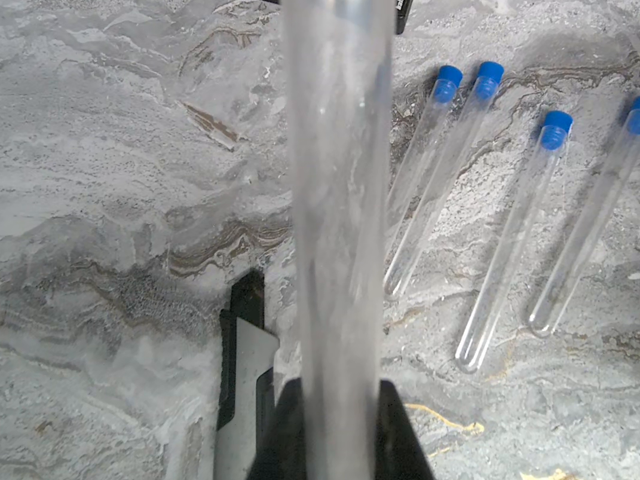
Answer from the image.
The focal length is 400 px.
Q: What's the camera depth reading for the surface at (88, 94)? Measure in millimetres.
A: about 293 mm
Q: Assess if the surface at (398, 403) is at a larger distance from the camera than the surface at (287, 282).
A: no
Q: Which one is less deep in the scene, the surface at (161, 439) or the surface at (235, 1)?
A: the surface at (161, 439)
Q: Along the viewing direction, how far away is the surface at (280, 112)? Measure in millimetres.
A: about 273 mm
